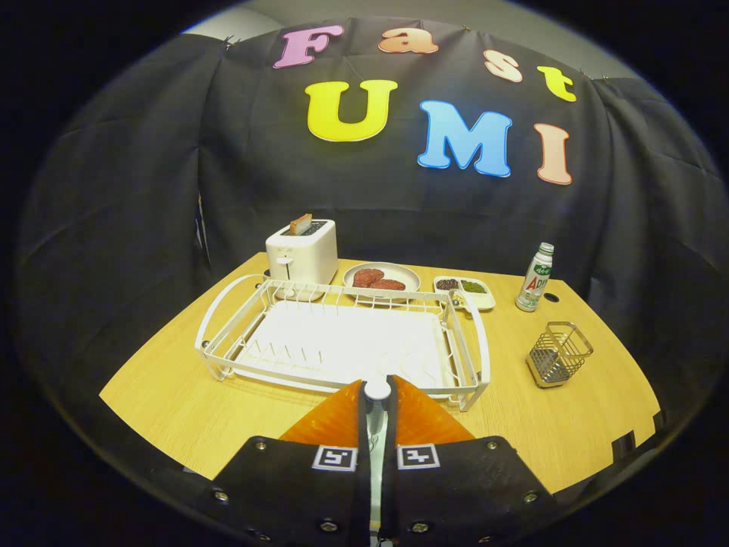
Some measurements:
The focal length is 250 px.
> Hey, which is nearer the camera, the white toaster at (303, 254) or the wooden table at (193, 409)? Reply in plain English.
Going with the wooden table.
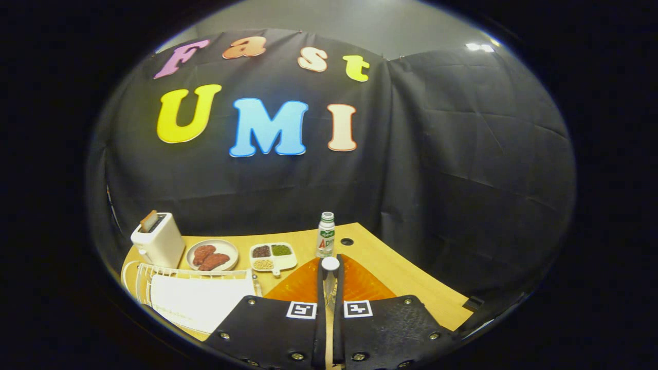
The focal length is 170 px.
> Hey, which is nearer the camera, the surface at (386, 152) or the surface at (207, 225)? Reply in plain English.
Going with the surface at (207, 225).
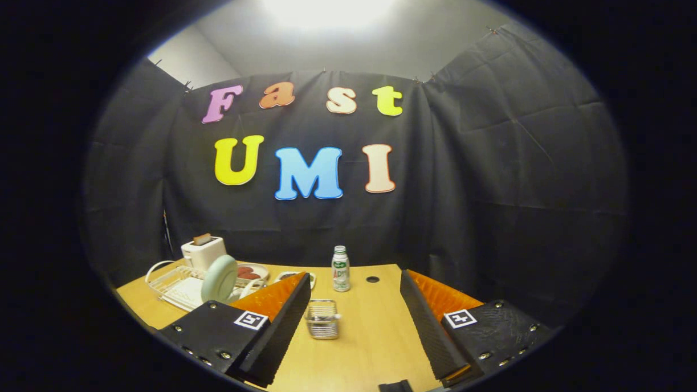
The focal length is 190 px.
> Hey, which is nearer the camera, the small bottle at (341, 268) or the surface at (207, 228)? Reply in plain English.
Going with the small bottle at (341, 268).
